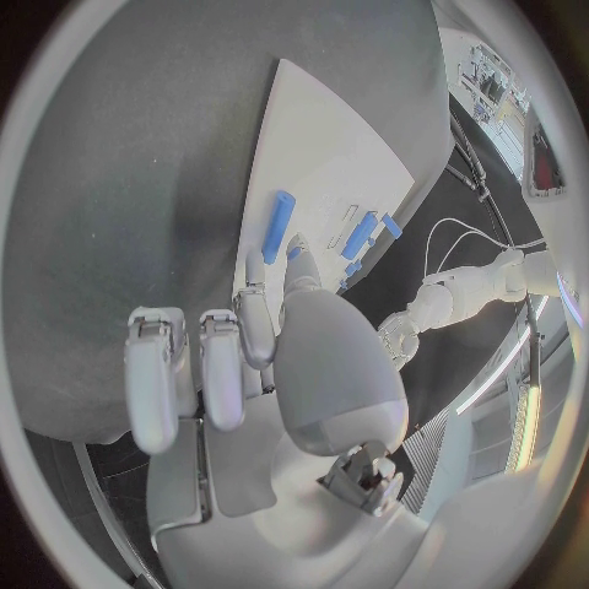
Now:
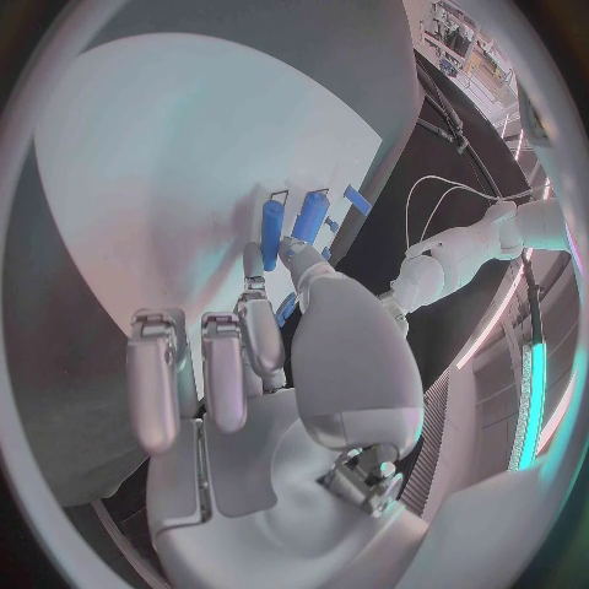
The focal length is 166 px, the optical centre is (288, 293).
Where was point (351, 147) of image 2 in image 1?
[394, 185]
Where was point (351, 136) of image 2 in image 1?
[396, 177]
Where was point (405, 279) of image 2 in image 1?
[420, 302]
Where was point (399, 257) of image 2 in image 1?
[417, 283]
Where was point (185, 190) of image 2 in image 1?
[318, 184]
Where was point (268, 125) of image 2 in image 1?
[359, 164]
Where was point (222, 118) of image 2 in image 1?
[345, 154]
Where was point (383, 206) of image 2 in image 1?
[407, 237]
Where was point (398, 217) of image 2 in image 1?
[419, 250]
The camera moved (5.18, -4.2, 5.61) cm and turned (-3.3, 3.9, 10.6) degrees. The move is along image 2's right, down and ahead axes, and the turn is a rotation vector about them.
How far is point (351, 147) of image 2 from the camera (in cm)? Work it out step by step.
In image 1: (394, 185)
Lens distortion: too large to triangulate
Estimated depth ≈ 16.0 cm
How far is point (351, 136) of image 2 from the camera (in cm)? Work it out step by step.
In image 1: (396, 177)
Lens distortion: too large to triangulate
Estimated depth ≈ 14.4 cm
